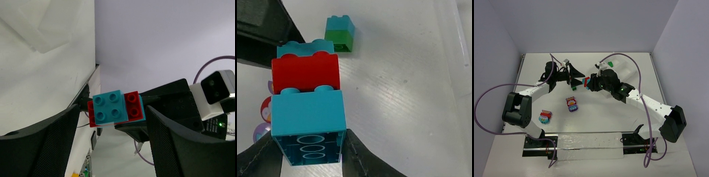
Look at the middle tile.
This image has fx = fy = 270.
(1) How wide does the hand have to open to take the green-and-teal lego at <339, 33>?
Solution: Approximately 4.2 cm.
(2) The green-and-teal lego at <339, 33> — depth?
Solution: Maybe 35.3 cm.
